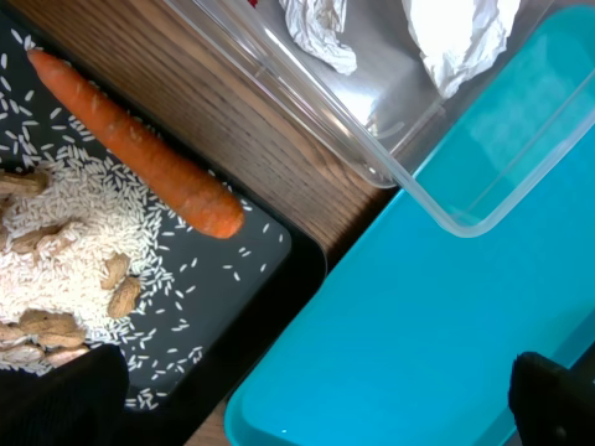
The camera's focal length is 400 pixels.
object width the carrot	0.021m
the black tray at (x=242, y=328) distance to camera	0.277m
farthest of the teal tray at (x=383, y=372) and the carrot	The teal tray
